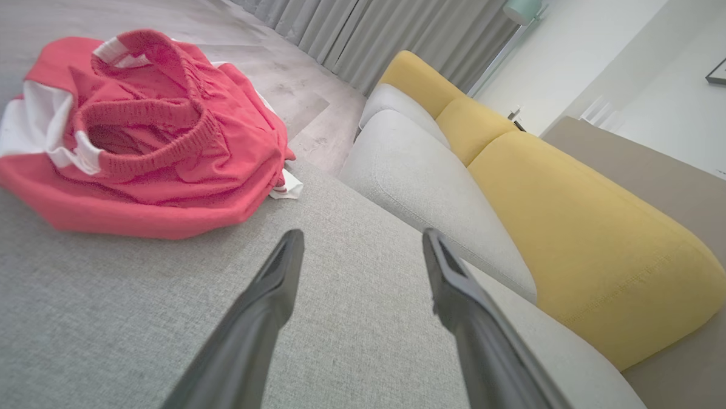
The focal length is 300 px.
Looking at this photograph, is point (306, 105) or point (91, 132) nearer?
point (91, 132)

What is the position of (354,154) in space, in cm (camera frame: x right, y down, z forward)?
(-3.0, -17.3, 103.8)

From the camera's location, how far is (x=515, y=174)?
1275 millimetres

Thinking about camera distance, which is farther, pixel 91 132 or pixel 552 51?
pixel 552 51

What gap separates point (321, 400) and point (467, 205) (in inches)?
29.44

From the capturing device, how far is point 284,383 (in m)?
0.172

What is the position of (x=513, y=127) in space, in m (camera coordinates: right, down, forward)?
(0.847, -0.431, 1.675)

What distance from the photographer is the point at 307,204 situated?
326 mm

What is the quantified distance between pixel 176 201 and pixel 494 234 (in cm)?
78.9

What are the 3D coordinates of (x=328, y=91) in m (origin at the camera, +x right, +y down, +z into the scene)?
(-0.299, -0.987, 2.613)

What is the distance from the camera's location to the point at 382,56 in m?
3.442

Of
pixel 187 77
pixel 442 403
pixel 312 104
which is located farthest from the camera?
pixel 312 104

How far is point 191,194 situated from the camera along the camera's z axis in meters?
0.192

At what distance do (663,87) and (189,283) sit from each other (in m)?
2.315

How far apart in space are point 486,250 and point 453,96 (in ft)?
7.635

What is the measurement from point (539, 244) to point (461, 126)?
4.503 ft

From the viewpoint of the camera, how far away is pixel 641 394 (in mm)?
737

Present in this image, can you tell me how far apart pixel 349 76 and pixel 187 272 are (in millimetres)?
3710

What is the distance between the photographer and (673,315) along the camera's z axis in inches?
26.64

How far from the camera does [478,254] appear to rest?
26.98 inches

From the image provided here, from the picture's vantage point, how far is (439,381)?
238 millimetres

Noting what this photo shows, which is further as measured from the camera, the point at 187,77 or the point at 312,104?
the point at 312,104

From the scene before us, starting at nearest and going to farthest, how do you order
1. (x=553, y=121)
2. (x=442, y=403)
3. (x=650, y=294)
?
(x=442, y=403)
(x=650, y=294)
(x=553, y=121)
